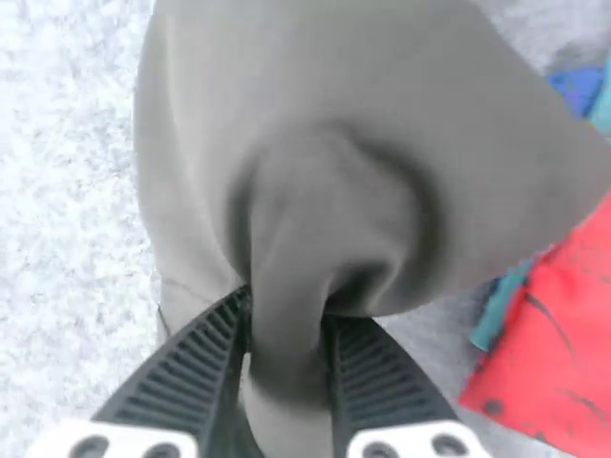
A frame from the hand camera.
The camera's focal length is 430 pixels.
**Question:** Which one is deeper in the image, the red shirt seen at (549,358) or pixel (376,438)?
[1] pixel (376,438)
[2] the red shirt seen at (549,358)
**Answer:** [2] the red shirt seen at (549,358)

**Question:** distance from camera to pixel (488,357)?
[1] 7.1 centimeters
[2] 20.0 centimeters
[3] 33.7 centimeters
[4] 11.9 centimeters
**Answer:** [2] 20.0 centimeters

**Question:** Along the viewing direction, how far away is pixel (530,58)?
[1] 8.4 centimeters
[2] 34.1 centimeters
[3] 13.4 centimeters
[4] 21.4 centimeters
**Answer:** [4] 21.4 centimeters

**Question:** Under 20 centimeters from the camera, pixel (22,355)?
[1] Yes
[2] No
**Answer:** [2] No

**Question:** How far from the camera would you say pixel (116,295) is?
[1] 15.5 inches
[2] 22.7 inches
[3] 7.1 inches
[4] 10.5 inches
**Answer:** [4] 10.5 inches

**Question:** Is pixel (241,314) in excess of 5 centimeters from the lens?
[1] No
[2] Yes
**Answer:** [2] Yes

